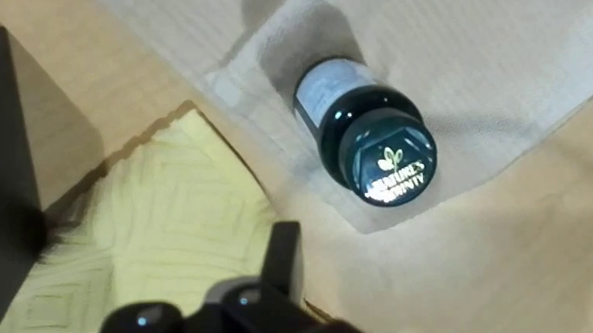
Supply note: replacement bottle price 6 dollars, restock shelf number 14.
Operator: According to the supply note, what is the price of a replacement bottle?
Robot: 6 dollars
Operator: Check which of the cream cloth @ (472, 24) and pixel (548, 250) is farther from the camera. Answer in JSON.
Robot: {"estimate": "pixel (548, 250)"}
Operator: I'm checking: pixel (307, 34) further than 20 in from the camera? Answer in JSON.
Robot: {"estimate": false}
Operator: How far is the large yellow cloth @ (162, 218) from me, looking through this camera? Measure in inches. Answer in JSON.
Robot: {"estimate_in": 13.0}
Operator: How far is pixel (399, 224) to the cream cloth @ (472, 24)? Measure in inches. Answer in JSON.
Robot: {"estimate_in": 5.3}
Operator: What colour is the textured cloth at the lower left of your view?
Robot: Pale yellow
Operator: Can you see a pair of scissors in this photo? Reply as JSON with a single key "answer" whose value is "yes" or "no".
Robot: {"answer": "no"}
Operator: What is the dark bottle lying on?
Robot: A pale greyish-white cloth
